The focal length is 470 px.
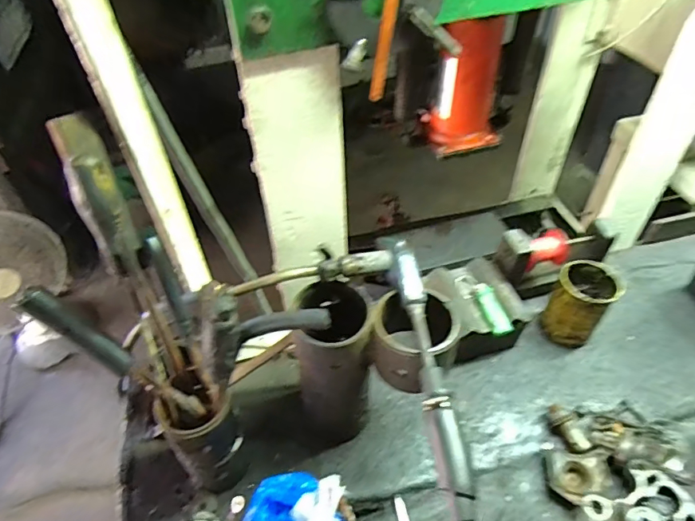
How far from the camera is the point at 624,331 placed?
75.5 centimetres

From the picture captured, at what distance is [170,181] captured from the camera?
473mm

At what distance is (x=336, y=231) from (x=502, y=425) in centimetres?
38.9

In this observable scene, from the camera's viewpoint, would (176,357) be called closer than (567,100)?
Yes

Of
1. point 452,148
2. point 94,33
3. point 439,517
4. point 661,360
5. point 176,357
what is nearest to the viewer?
point 94,33

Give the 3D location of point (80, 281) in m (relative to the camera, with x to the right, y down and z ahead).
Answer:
(-1.147, 0.089, 1.941)

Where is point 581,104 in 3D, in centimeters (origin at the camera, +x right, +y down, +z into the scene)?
(54.0, -36.2, 113.3)

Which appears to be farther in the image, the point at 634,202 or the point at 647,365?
the point at 634,202

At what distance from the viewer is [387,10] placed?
1.805ft

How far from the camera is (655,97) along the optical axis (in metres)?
0.803

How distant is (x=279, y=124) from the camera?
0.645 m

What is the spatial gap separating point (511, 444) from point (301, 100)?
534 millimetres

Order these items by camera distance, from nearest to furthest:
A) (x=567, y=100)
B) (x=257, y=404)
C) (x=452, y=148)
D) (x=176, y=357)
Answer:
(x=176, y=357) → (x=257, y=404) → (x=452, y=148) → (x=567, y=100)

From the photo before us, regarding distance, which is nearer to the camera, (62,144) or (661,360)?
(62,144)

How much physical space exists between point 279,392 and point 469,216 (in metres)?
0.713

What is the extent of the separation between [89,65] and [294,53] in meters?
0.284

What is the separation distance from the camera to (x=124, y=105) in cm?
38.7

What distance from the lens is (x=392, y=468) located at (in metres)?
0.620

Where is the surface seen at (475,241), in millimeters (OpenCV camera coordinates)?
(292, -44, 1105)

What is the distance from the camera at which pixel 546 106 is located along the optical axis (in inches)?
44.23

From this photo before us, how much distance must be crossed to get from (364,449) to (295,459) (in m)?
0.093

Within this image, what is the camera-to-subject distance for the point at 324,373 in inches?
20.15

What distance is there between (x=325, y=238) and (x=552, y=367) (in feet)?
1.324
